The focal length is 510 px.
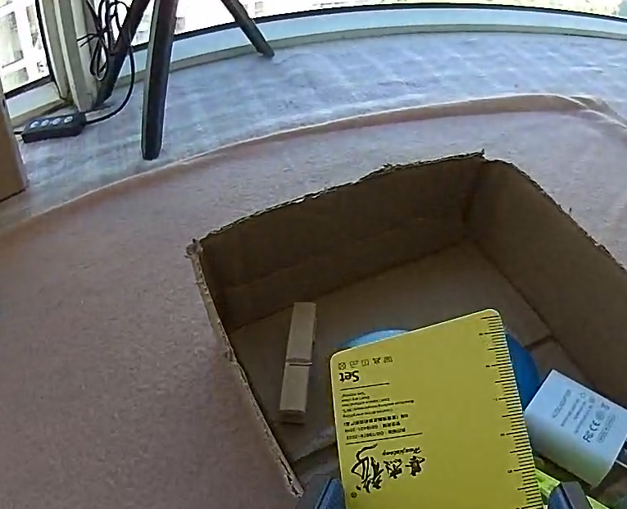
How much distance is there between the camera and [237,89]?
0.46 m

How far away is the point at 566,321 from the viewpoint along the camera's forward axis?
236mm

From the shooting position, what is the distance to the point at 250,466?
210 millimetres

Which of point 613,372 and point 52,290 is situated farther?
point 52,290

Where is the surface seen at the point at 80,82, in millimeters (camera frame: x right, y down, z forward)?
(-231, -171, 432)

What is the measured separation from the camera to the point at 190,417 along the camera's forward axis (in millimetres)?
228

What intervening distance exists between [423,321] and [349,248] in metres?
0.05

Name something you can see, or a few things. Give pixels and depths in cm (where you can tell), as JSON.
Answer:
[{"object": "open cardboard box", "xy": [362, 224], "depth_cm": 25.5}, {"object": "ring light tripod", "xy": [165, 11]}, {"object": "pink cloth", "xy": [75, 371], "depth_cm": 24.9}]

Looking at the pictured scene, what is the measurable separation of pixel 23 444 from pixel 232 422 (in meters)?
0.12

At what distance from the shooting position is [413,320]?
25.6 centimetres

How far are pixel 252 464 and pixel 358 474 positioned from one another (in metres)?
0.11

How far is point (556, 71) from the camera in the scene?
0.52 m

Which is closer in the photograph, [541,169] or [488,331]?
[488,331]

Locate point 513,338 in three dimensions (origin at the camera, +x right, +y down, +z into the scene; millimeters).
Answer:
(95, 39, 225)

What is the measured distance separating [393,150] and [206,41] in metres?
0.27

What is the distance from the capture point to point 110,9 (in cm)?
38.7

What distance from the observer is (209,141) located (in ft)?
1.29

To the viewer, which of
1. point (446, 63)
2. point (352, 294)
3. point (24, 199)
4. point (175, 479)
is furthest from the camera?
point (446, 63)
